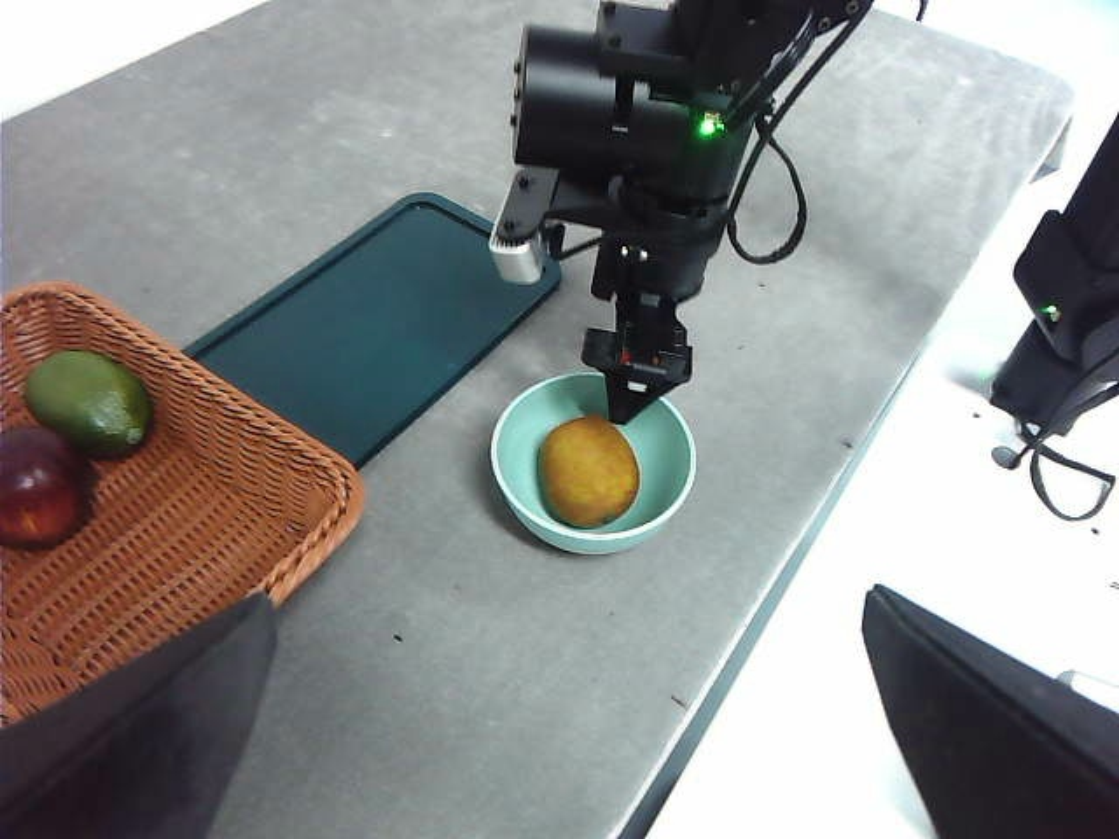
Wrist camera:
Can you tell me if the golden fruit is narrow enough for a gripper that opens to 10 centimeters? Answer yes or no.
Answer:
yes
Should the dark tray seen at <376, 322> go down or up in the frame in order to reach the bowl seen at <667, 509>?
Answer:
down
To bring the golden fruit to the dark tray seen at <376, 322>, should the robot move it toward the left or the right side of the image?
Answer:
left
